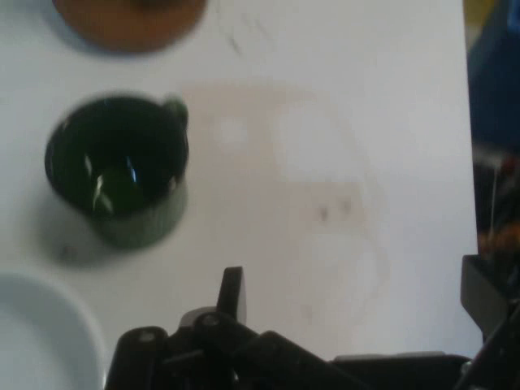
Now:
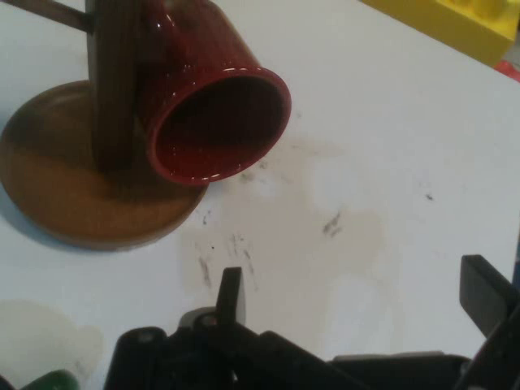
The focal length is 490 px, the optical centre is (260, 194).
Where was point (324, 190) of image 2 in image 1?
out of view
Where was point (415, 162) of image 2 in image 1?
out of view
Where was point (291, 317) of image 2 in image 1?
[314, 75]
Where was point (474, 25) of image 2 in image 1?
out of view
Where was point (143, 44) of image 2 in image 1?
out of view
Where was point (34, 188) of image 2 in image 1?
[101, 40]
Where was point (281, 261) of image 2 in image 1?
[294, 42]
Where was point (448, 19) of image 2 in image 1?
out of view
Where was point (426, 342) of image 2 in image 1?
[416, 62]
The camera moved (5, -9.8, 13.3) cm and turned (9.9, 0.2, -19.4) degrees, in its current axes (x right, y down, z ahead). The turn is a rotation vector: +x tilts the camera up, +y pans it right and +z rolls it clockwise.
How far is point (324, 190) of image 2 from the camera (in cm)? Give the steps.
Match in image 1: out of view, so can't triangulate
Depth by eye ~ 42.4 cm
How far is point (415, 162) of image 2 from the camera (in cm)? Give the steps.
Match in image 1: out of view, so can't triangulate
Depth by eye ~ 47.1 cm
